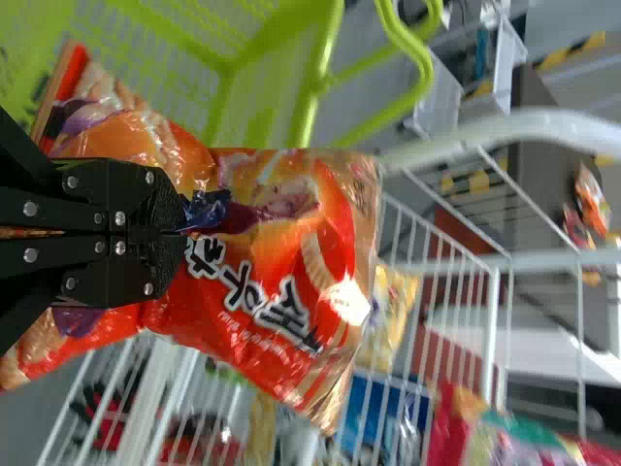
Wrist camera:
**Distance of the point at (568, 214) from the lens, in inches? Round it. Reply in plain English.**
The distance between the lens and the point at (568, 214) is 47 inches.

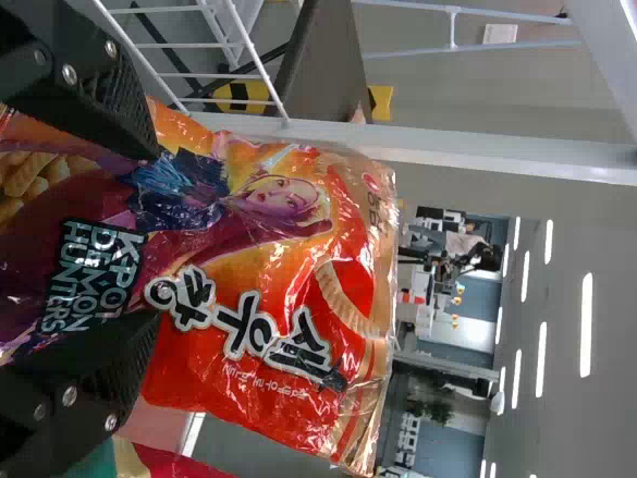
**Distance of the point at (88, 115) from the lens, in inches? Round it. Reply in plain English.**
The distance between the lens and the point at (88, 115) is 5 inches.

